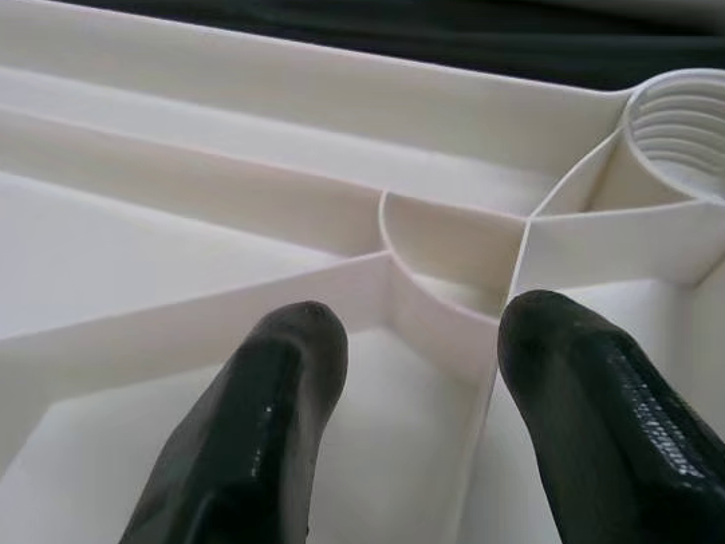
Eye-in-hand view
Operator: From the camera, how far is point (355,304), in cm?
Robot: approximately 14.0 centimeters
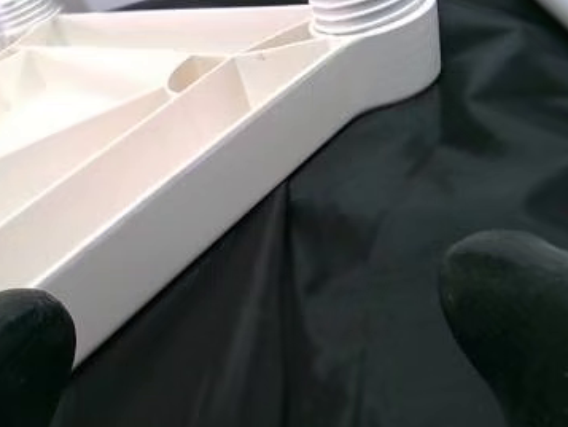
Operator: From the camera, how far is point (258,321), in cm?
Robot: approximately 19.9 centimeters
